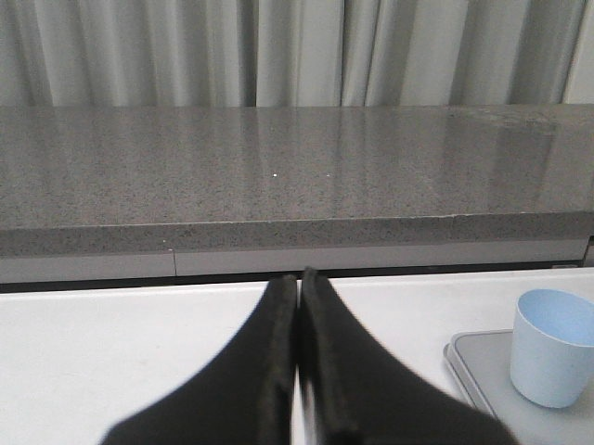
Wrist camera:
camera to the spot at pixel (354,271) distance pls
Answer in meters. 0.641 meters
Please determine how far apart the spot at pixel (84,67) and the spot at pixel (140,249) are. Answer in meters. 0.714 meters
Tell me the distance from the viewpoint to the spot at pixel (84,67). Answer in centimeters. 110.5 centimeters
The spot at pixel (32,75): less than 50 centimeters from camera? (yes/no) No
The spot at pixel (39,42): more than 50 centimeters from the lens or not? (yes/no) Yes
